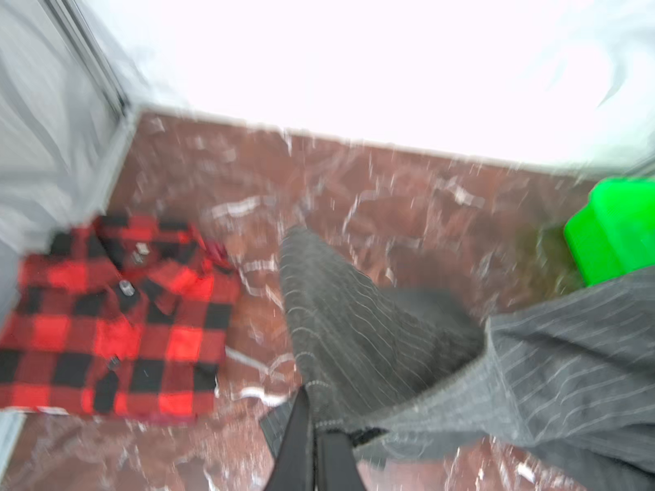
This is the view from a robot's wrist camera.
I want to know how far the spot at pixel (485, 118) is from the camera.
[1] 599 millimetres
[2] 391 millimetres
[1] 599 millimetres

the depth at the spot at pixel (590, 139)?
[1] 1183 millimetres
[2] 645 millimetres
[2] 645 millimetres

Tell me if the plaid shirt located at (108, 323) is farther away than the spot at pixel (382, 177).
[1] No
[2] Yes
[1] No

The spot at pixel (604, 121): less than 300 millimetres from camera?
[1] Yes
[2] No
[2] No

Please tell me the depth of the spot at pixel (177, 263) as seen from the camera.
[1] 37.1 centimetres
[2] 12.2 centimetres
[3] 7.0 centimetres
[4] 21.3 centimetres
[1] 37.1 centimetres

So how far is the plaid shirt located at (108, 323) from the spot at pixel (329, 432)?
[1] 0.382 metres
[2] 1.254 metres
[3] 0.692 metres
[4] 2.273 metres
[1] 0.382 metres

